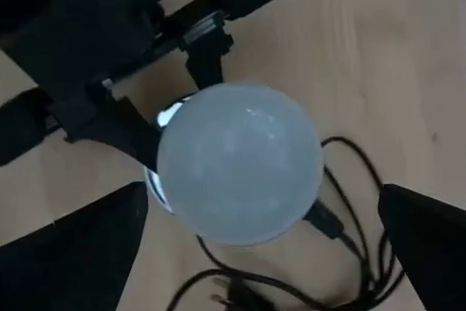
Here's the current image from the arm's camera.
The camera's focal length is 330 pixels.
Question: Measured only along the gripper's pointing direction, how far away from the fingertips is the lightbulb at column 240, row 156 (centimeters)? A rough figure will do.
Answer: 2 centimeters.

